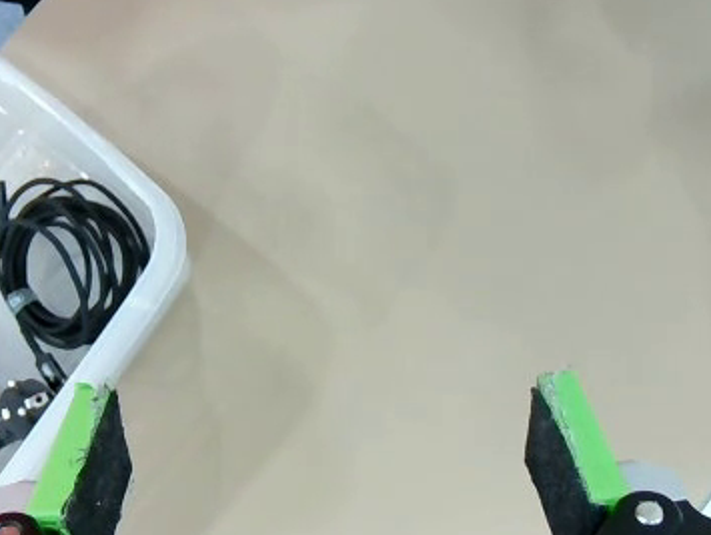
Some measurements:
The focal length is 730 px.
> How far off is the spot at (543, 117) from whoever took this picture, in mm? Answer in JSON.
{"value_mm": 470}
> Using depth, how far is the spot at (315, 325) from the spot at (509, 491), in mm? Answer in JSON.
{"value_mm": 164}
> What's the range from the camera to the spot at (509, 491), in mm? Answer in JSON.
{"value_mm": 443}
> What's the camera depth reading for the spot at (561, 249), in mm? Answer in JSON.
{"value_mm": 459}
> How far away from the viewer does the spot at (315, 325) sit, in mm? Answer in JSON.
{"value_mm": 461}
> What's the camera's distance to the spot at (357, 329), in mm? Answer in JSON.
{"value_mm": 459}
> please estimate depth for the spot at (571, 367)
Measure in mm. Answer in JSON.
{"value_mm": 450}
> Camera distance of the spot at (393, 77), in mm? Answer in JSON.
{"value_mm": 477}
